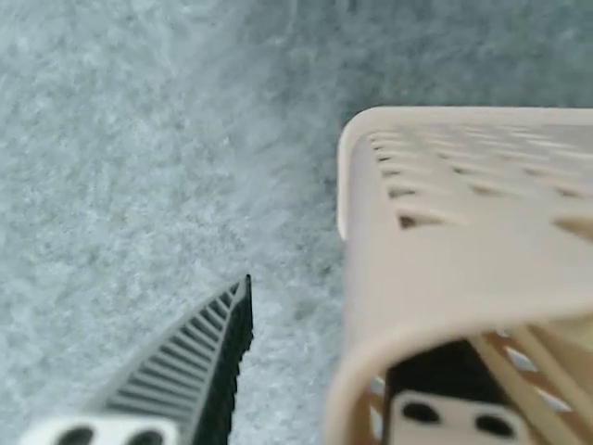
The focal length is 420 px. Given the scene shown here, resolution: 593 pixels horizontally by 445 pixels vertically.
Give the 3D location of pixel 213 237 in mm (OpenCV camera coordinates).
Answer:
(-39, 6, 201)

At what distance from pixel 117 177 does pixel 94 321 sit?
7.9 cm

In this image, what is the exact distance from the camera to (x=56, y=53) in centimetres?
18.4

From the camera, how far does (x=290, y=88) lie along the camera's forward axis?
179 millimetres

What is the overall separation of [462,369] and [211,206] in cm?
13.8

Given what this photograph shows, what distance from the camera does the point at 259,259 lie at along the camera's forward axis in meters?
0.202

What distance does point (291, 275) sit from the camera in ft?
0.668

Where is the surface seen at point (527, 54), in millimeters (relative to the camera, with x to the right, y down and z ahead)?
(92, -68, 167)

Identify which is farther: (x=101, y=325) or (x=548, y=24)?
(x=101, y=325)

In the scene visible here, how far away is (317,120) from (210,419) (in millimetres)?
133

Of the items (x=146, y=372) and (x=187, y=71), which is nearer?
(x=146, y=372)

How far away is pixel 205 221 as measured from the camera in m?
0.199

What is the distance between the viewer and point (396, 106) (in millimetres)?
178

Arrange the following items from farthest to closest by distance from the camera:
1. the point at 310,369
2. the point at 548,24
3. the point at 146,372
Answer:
the point at 310,369 → the point at 548,24 → the point at 146,372

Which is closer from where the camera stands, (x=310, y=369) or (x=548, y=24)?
(x=548, y=24)

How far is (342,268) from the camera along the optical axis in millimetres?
201

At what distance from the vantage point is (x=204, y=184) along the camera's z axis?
0.194m

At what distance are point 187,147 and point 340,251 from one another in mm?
85

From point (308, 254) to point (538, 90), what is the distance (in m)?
0.119

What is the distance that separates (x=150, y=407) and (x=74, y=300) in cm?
16.3

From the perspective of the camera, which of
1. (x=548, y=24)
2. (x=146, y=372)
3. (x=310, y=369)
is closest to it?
(x=146, y=372)

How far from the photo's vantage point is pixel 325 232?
0.644 ft

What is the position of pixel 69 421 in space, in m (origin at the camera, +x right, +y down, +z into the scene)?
(-0.039, 0.034, 0.073)
